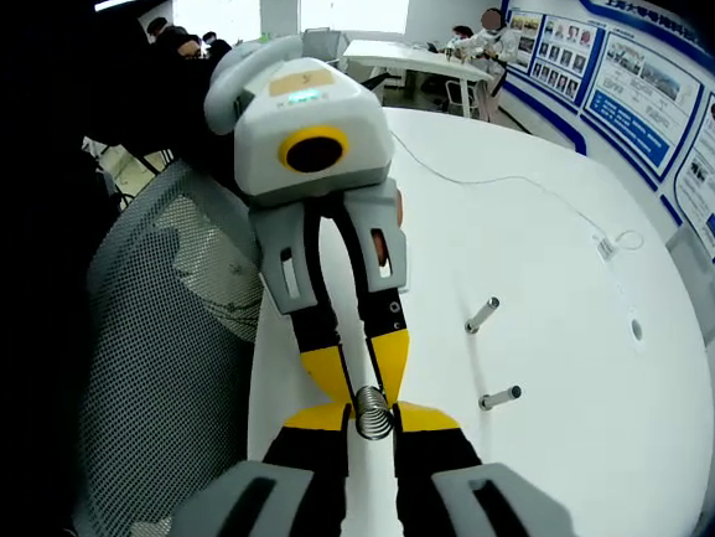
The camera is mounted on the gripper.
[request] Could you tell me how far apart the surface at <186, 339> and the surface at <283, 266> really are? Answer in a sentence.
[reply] Measured point to point, the surface at <186, 339> and the surface at <283, 266> are 16.4 cm apart.
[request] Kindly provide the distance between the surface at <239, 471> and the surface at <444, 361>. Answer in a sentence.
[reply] The distance of the surface at <239, 471> from the surface at <444, 361> is about 23.1 cm.
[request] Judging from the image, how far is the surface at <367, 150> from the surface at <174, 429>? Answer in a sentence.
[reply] The segment joining the surface at <367, 150> and the surface at <174, 429> has a length of 26.6 cm.
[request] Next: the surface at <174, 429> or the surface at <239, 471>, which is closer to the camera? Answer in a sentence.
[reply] Weighing the surface at <174, 429> against the surface at <239, 471> for camera distance, the nearer is the surface at <239, 471>.
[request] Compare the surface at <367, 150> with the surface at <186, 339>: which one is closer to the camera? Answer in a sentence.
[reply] Of the two, the surface at <367, 150> and the surface at <186, 339>, the one nearest the camera is the surface at <367, 150>.
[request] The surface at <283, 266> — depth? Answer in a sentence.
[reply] The surface at <283, 266> lies at roughly 13.7 cm from the camera.
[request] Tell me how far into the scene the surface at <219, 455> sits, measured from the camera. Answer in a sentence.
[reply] The estimated depth of the surface at <219, 455> from the camera is 19.1 cm.
